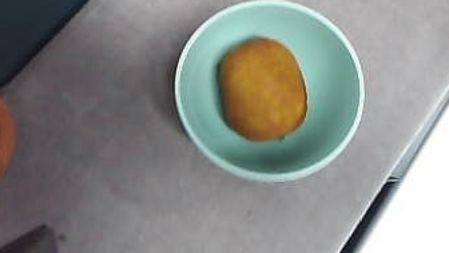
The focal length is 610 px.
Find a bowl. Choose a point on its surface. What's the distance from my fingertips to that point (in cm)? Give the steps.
Where the fingertips would meet: at (288, 239), depth ≈ 12.3 cm
Bowl: at (322, 51), depth ≈ 41.5 cm
Forward = object depth − fingertip depth = 41.5 − 12.3 = 29.2 cm
Right of the fingertips ≈ 2.6 cm
Down from the fingertips ≈ -5.8 cm
Distance = √(forward² + right² + down²) = √(29.2² + 2.6² + (-5.8)²) = 29.9 cm
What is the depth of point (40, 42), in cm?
42.8
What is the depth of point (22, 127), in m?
0.412
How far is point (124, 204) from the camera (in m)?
0.406
